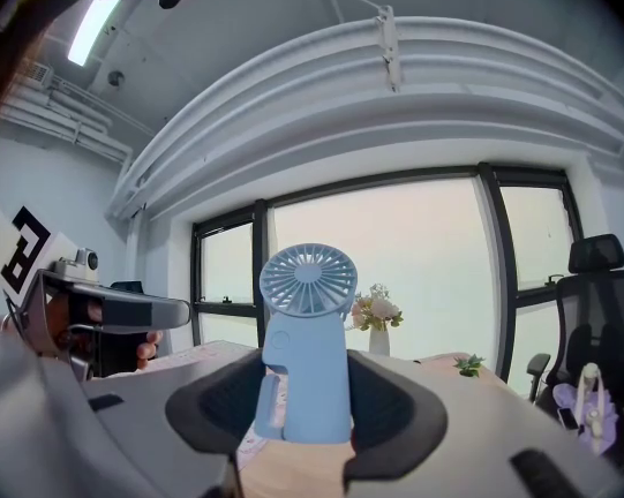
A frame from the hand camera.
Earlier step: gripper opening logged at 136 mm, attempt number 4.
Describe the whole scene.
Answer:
A gripper with dark pads holds a light blue handheld fan upright in a room with large black-framed windows. Behind it are pale flowers in a white vase and a small green plant, with a black office chair on the right. On the left, a hand holds another device with a black-and-white marker, and white pipes run along the wall and ceiling above.
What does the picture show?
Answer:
A light blue handheld fan is held between the dark pads of a gripper in a bright room with large windows.
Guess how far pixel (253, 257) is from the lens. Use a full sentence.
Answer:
Pixel (253, 257) appears at a camera distance of 132.5 cm.
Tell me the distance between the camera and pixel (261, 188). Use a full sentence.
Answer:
Pixel (261, 188) is at a depth of 122.2 cm.
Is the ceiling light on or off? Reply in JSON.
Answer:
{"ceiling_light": "on"}
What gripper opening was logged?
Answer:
The logged gripper opening was 136 mm.
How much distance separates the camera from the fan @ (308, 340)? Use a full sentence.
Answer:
The distance from the camera to the fan @ (308, 340) comes out to 8.8 cm.
